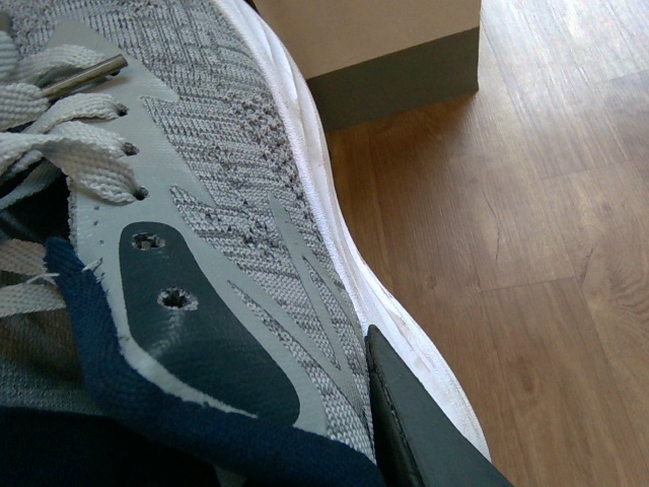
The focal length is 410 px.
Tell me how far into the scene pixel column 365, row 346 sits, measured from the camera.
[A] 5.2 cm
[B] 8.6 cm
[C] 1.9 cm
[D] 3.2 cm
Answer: B
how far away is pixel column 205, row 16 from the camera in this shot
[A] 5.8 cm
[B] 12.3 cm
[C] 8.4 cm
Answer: B
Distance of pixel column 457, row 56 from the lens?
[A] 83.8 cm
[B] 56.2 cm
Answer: B
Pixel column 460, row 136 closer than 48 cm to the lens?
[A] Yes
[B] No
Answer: B
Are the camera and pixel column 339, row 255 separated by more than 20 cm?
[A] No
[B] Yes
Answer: A
